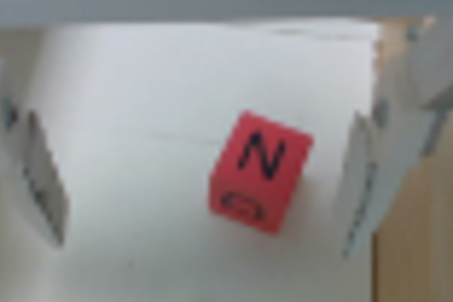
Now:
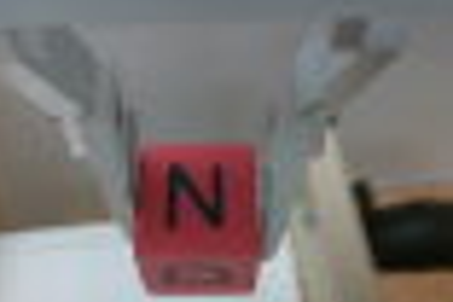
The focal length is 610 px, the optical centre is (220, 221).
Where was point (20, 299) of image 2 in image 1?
[88, 69]
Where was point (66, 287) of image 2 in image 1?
[134, 67]
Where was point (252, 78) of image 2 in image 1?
out of view
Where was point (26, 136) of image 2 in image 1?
out of view
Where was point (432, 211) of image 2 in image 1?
out of view
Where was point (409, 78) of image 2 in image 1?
out of view
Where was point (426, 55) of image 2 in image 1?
out of view
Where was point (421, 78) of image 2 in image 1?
out of view
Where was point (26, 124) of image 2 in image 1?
out of view
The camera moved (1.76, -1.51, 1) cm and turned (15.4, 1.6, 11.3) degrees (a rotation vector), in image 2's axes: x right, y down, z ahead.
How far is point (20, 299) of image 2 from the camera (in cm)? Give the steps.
In image 1: (88, 69)
Lens distortion: small
Corrected for the turn = (88, 69) rotated by (-15.4, -1.6, -11.3) degrees = (63, 264)
Parallax in x = 63 - 20 = 43 px
Pixels from centre = 63 - 220 = -157 px
Depth = (focal length * move right - pixels from centre * move ahead) / parallax = (610 * 1.76 - (-157) * 1) / 43 = (1073.6 - (-157)) / 43 = 1230.6 / 43 = 28.6 cm
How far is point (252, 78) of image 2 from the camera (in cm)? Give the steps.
In image 1: out of view, so can't triangulate
Depth by eye ~ 41.1 cm
